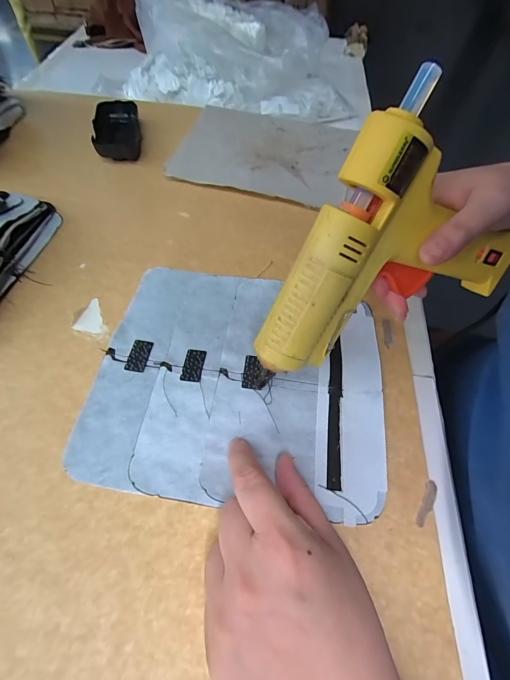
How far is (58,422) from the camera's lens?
235mm

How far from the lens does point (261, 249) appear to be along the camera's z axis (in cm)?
33.8

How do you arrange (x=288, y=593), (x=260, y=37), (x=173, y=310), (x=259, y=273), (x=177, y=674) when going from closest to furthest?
(x=288, y=593)
(x=177, y=674)
(x=173, y=310)
(x=259, y=273)
(x=260, y=37)

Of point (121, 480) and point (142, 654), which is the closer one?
point (142, 654)

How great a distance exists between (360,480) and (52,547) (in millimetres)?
202

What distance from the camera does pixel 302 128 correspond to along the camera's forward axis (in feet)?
1.551

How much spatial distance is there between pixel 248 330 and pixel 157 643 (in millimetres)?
208

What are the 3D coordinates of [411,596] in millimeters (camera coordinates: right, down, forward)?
(95, 155, 193)

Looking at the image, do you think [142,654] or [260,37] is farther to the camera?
[260,37]

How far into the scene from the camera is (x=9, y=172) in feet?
1.267

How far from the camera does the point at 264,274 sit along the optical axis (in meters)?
0.325

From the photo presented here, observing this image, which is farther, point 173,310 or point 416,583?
point 173,310

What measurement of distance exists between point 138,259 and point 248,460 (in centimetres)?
23.3

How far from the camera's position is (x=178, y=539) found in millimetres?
202

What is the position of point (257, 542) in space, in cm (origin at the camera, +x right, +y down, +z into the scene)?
(0.1, 10.0, 15.8)

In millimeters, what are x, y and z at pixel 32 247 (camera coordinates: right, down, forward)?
(-225, -94, 323)

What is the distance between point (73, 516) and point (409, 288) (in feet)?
0.920

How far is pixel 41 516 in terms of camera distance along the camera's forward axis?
8.00 inches

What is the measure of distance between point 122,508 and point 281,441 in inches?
4.54

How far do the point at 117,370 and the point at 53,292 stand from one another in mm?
112

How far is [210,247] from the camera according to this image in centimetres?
33.8

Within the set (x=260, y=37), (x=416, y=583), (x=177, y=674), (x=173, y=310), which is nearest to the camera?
(x=177, y=674)

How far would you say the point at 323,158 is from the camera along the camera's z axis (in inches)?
17.25
